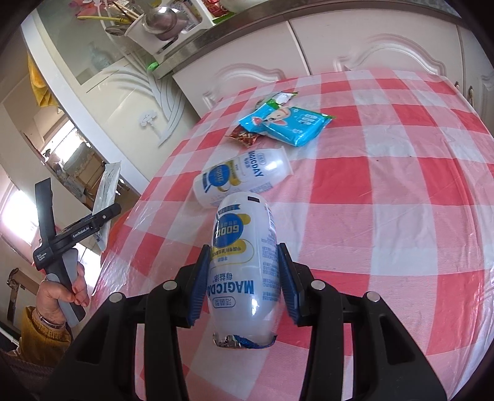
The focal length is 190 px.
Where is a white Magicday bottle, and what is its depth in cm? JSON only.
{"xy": [244, 259], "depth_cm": 9.4}
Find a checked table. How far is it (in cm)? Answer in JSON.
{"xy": [386, 185], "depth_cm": 12.7}
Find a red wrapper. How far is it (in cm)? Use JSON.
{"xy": [245, 137], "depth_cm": 25.2}
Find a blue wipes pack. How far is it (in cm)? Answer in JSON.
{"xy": [290, 125], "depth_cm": 21.1}
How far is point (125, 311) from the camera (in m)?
0.057
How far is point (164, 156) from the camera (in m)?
0.611
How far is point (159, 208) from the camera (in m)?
0.274
